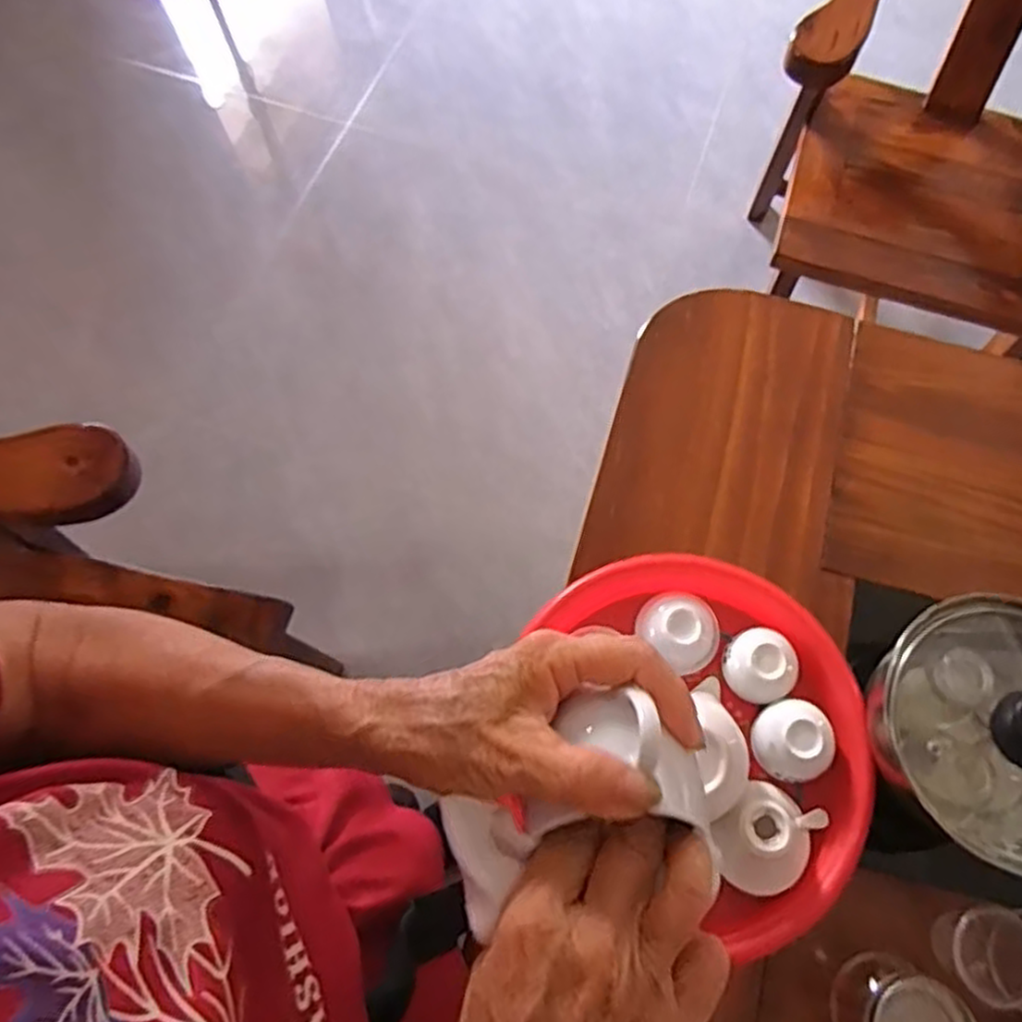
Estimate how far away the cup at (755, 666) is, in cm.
53.1
